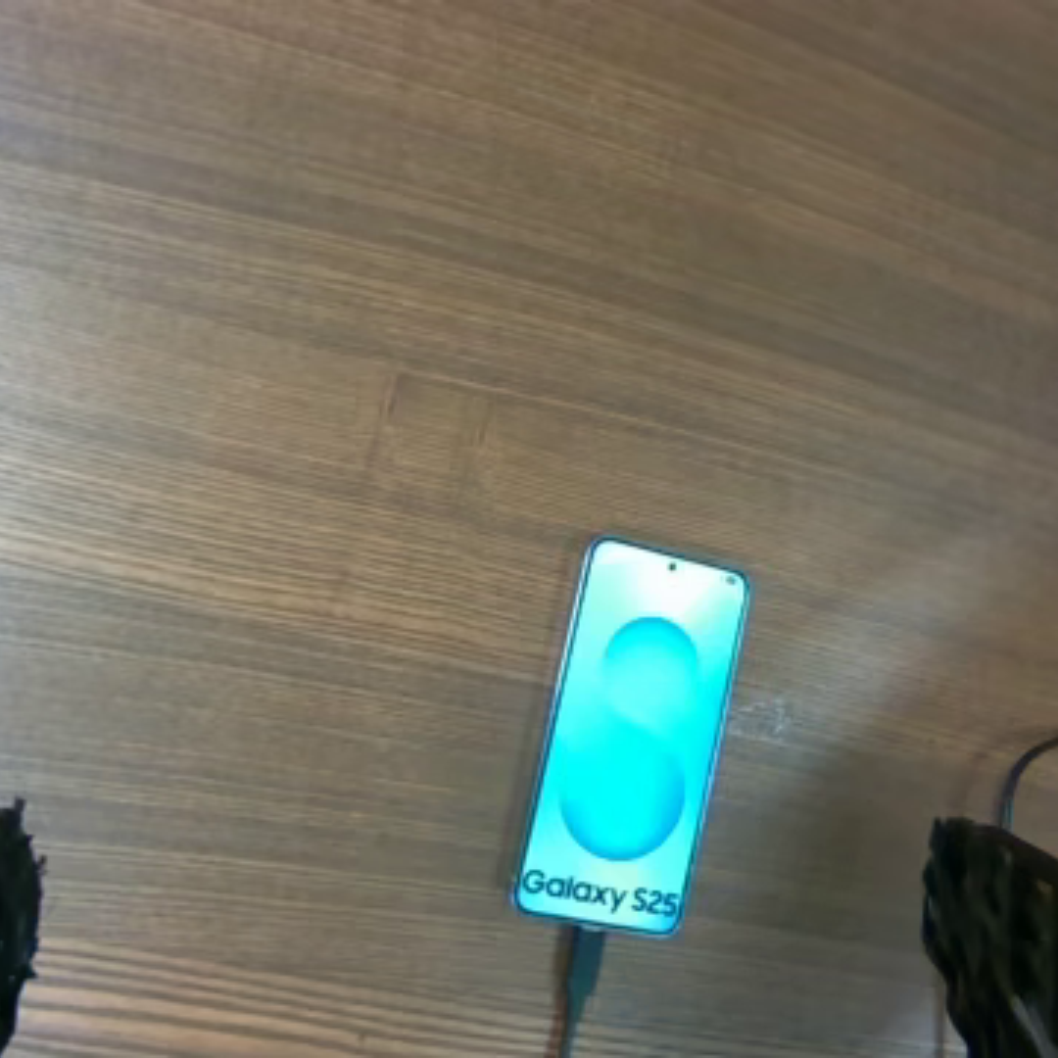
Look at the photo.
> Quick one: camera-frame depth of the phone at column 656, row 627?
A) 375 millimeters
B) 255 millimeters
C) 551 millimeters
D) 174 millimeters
A
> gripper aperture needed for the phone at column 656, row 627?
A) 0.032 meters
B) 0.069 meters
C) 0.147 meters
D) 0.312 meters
B
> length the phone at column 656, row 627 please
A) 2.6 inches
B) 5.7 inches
B
